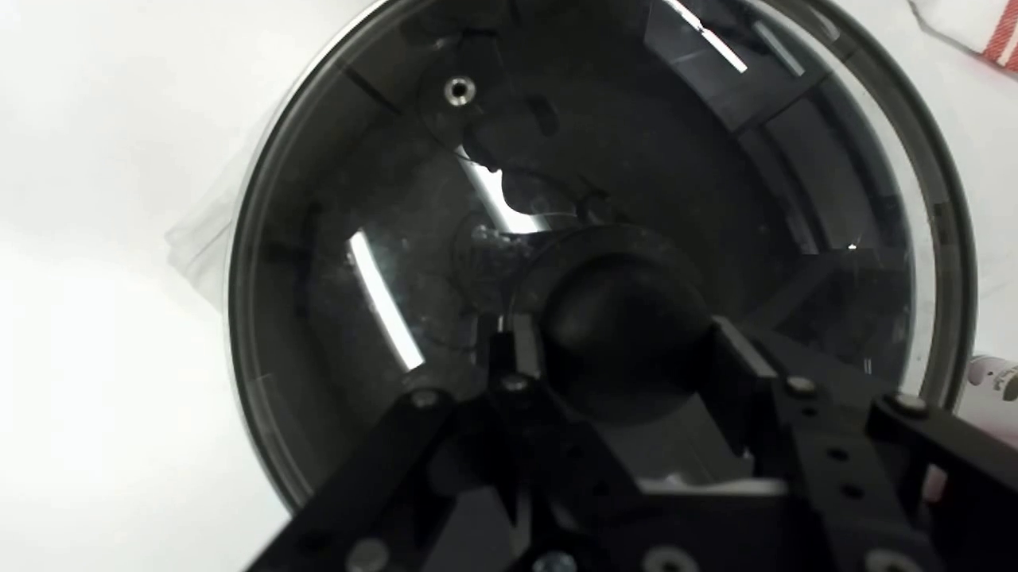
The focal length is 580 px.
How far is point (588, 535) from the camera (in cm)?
8.0
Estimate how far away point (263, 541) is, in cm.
32.8
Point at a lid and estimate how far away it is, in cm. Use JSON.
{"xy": [673, 145], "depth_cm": 21.0}
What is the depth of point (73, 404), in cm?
31.9
